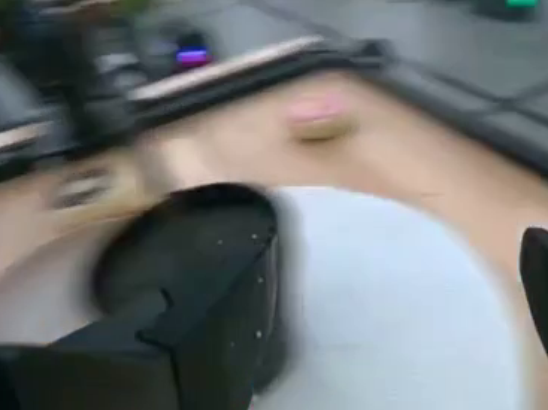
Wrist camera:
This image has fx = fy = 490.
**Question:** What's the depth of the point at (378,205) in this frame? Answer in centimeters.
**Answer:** 43.1 centimeters

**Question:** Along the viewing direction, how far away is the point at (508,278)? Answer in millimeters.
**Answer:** 333 millimeters

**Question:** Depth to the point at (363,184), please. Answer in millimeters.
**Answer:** 466 millimeters

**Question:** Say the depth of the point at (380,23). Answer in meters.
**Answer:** 3.421 meters

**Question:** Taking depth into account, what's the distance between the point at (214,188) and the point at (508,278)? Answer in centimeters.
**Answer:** 21.8 centimeters

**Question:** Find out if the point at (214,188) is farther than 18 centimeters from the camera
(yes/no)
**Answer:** Yes

